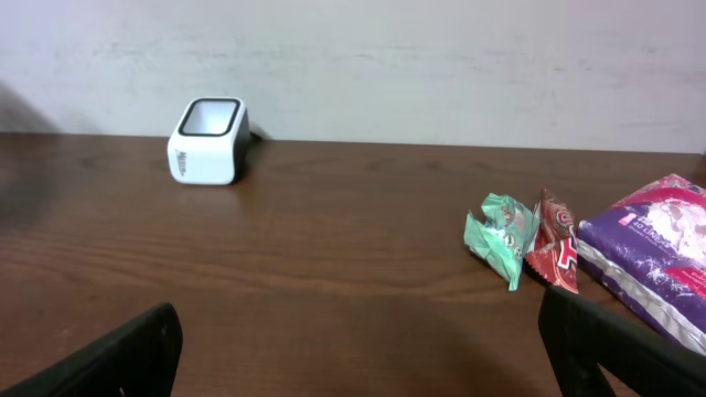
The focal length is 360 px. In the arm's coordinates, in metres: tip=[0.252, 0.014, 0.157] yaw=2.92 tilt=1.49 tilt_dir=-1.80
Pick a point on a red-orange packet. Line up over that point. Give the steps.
Red-orange packet: pixel (553, 255)
Going straight down, the gripper lands: below the picture
Offset right in the picture: about 0.178 m
Offset up in the picture: about 0.182 m
Picture right, in the arm's axes = (cos(yaw), sin(yaw)) = (cos(2.92), sin(2.92)) = (-0.976, 0.220)
Picture up, in the arm's axes = (-sin(yaw), cos(yaw)) = (-0.220, -0.976)
Move = offset right * picture right + offset up * picture up = 0.178 * (-0.976, 0.220) + 0.182 * (-0.220, -0.976) = (-0.214, -0.138) m
New position = tip + move = (0.252, 0.014) + (-0.214, -0.138) = (0.038, -0.124) m
Length of the move = sqrt((-0.214)^2 + (-0.138)^2) = 0.255 m
Lined up before the move (within 0.02 m)? 0.255 >= 0.02, so no
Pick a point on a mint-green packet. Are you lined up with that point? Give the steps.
Mint-green packet: pixel (501, 238)
Going straight down, the gripper lands: below the picture
Offset right in the picture: about 0.139 m
Offset up in the picture: about 0.201 m
Picture right, in the arm's axes = (cos(yaw), sin(yaw)) = (cos(2.92), sin(2.92)) = (-0.976, 0.220)
Picture up, in the arm's axes = (-sin(yaw), cos(yaw)) = (-0.220, -0.976)
Move = offset right * picture right + offset up * picture up = 0.139 * (-0.976, 0.220) + 0.201 * (-0.220, -0.976) = (-0.180, -0.166) m
New position = tip + move = (0.252, 0.014) + (-0.180, -0.166) = (0.072, -0.152) m
Length of the move = sqrt((-0.180)^2 + (-0.166)^2) = 0.245 m
Lined up (within 0.02 m)? 0.245 >= 0.02, so no
